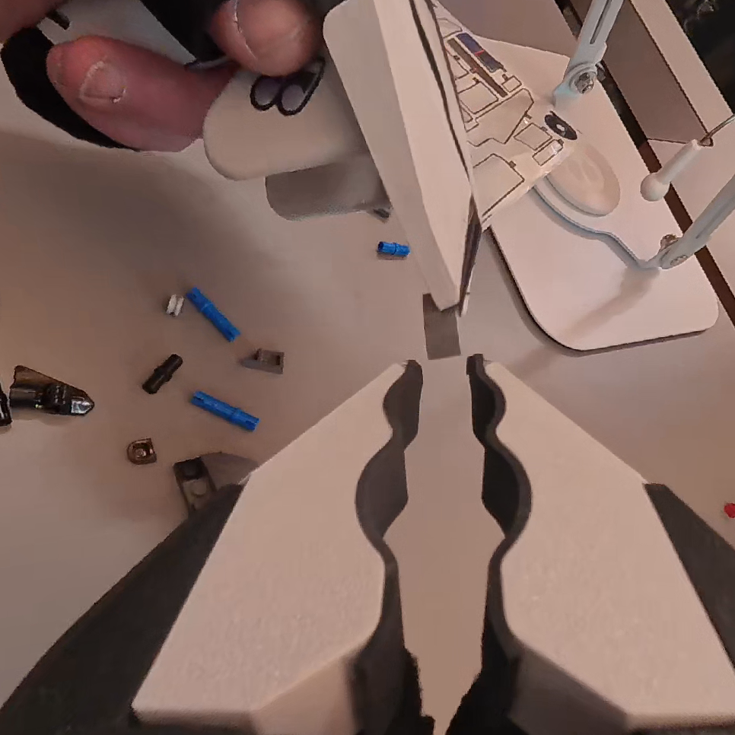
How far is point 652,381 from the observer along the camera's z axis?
33.1 cm

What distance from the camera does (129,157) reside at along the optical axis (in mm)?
270

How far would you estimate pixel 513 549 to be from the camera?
0.080 m

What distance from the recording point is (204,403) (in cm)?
22.5

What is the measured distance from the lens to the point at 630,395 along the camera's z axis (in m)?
0.318

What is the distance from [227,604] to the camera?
75 millimetres

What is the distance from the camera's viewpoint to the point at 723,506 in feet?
0.999

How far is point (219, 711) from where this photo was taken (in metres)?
0.063

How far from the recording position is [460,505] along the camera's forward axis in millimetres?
247
